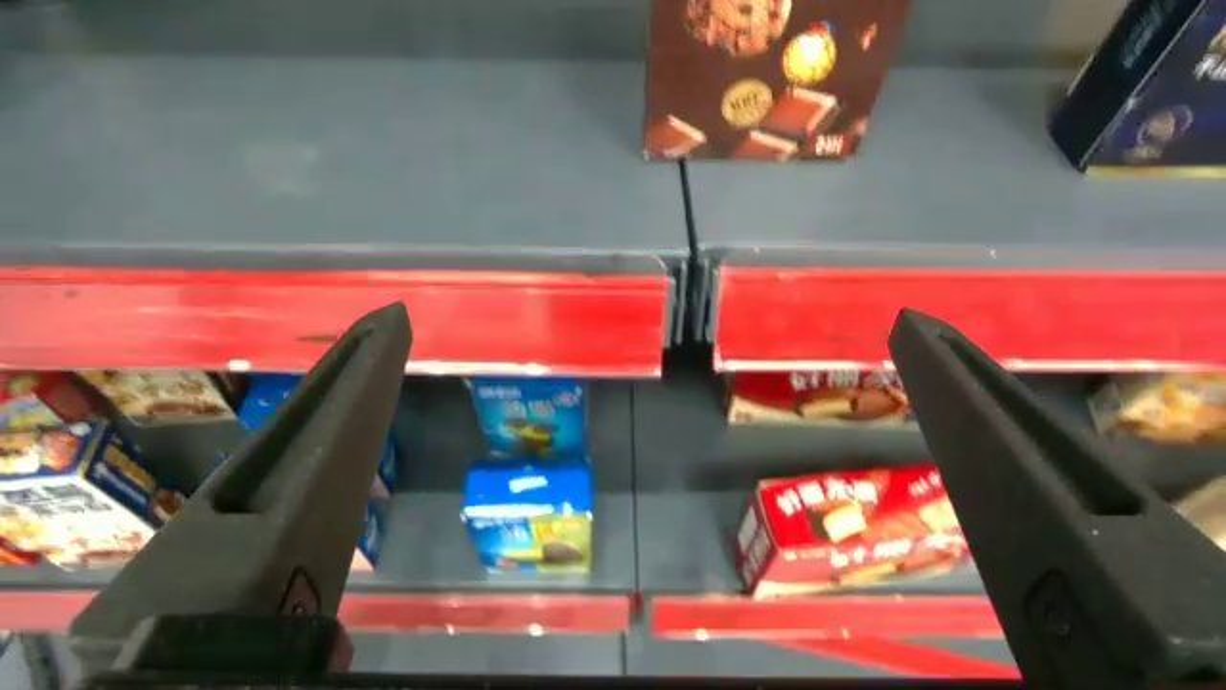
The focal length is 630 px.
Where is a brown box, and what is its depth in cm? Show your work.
Position in the image: (769, 68)
Edges: (648, 80), (882, 80)
Span in pixels = 882 − 648 = 234 px
Physical span ≈ 9.0 cm
Distance = focal length × physical span / span in pixels = 630 × 9.0 / 234 = 24.2 cm
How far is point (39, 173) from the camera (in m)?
0.262
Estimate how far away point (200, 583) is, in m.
0.066
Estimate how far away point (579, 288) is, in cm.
23.5
